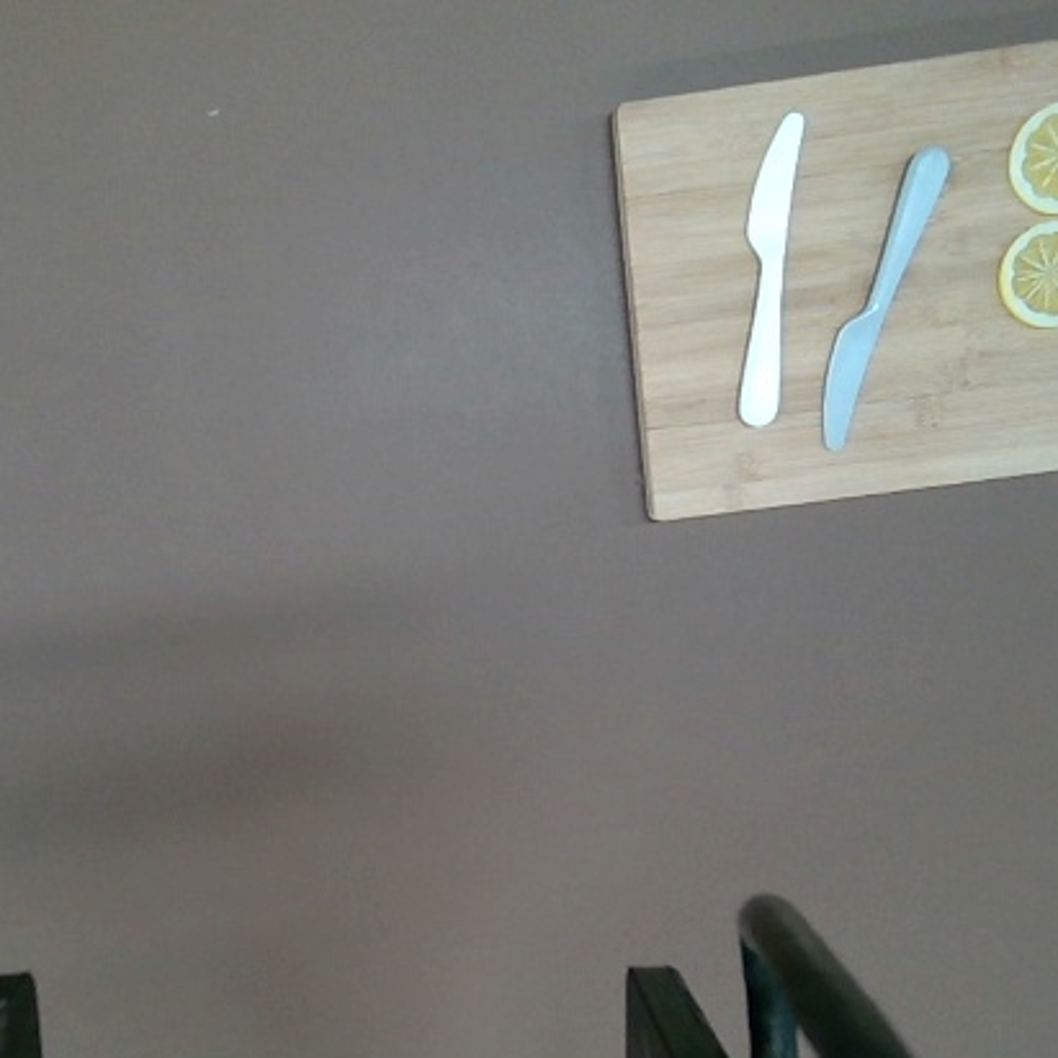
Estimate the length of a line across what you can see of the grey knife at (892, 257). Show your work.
True size ≈ 16.7 cm
Endpoints: (824, 433), (935, 147)
Apparent size = √((935 - 824)² + (433 - 147)²) = 307 px
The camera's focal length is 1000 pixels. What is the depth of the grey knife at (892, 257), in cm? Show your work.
Depth = focal length × true size / apparent size = 1000 × 16.7 / 307 = 54.4 cm
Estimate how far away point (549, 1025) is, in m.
0.669
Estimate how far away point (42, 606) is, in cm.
62.5
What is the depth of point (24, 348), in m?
0.598
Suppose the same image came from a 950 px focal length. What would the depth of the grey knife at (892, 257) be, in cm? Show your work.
Depth = focal length × true size / apparent size = 950 × 16.7 / 307 = 51.7 cm
